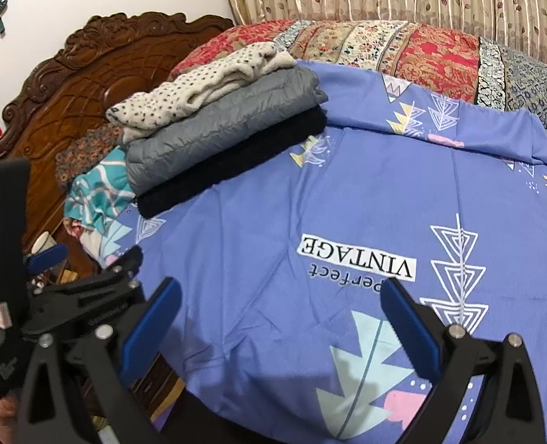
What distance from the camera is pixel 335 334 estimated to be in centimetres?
24.9

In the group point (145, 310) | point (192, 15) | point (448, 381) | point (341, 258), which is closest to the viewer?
point (448, 381)

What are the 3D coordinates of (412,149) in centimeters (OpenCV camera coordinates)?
(29.1, -15.1, 43.3)

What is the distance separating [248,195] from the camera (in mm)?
450

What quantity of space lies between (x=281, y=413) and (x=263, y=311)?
0.128 m

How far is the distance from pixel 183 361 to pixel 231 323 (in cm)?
8.7

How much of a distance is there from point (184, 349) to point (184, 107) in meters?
0.431

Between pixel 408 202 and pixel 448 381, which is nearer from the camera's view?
pixel 448 381

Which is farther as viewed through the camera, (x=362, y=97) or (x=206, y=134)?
(x=362, y=97)

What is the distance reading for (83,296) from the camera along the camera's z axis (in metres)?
0.103

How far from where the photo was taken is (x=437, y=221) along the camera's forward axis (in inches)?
12.23

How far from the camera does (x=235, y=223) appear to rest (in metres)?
0.401

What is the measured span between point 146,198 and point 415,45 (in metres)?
0.837

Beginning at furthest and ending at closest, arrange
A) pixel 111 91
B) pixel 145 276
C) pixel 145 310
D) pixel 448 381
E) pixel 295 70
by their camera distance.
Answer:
pixel 111 91 → pixel 295 70 → pixel 145 276 → pixel 145 310 → pixel 448 381

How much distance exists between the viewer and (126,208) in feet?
1.784

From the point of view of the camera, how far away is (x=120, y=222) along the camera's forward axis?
51.6 centimetres

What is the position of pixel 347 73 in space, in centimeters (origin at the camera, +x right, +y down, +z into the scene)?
(20.0, -40.6, 55.5)

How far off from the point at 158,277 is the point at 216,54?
0.795m

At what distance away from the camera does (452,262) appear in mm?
262

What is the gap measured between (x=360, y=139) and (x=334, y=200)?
0.667 feet

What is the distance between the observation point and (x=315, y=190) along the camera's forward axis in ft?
1.354

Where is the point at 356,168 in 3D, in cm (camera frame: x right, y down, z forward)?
(15.6, -9.9, 43.0)

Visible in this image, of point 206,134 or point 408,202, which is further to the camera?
point 206,134
